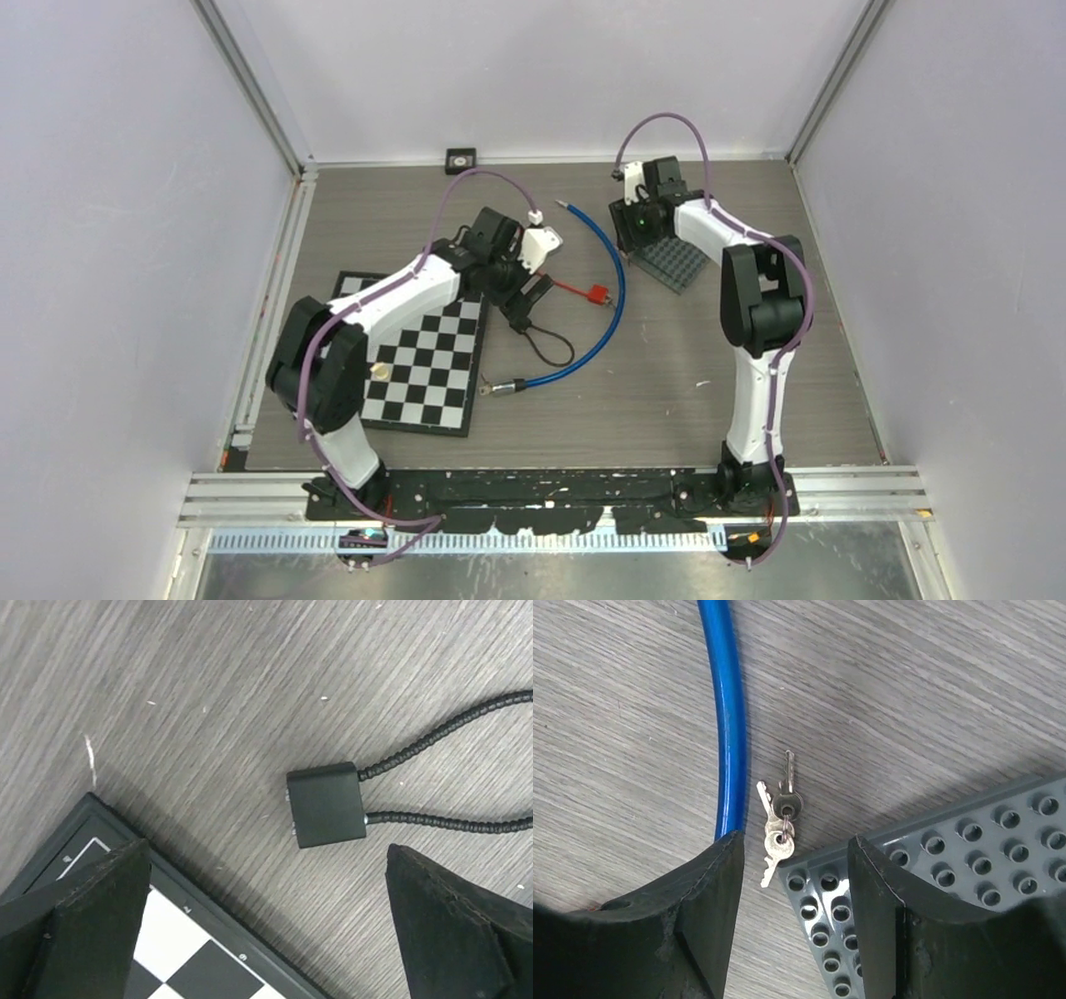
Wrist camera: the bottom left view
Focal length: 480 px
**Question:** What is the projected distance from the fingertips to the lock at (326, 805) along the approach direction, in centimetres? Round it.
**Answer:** 5 cm more.

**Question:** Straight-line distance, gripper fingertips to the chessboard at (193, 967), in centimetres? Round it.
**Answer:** The chessboard at (193, 967) is 11 cm away.

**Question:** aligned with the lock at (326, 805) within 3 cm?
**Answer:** no

